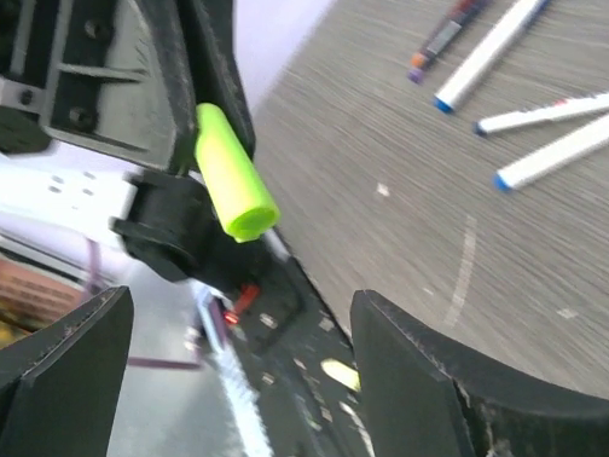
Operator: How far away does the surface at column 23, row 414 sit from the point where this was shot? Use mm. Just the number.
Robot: 75
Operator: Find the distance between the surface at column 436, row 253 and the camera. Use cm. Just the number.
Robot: 38.3
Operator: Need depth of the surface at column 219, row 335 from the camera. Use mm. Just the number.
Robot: 530
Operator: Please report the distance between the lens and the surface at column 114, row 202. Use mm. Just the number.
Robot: 439
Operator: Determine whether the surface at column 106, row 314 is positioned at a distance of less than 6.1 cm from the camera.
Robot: no
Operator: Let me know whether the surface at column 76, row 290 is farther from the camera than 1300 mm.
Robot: no
